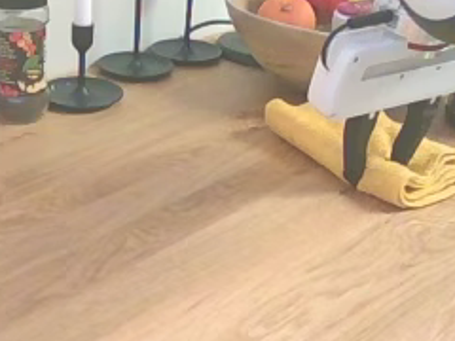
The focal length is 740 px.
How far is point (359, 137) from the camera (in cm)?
70.4
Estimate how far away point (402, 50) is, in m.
0.653
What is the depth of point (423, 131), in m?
0.743
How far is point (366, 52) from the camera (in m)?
0.634
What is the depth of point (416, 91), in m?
0.692
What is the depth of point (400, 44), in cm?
64.8
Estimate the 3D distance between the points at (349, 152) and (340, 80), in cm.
11.3
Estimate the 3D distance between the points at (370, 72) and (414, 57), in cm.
4.9
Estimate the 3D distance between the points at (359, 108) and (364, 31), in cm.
7.3
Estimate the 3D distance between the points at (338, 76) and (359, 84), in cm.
2.7
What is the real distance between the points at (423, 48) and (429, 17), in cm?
15.3
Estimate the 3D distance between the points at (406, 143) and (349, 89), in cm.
15.0
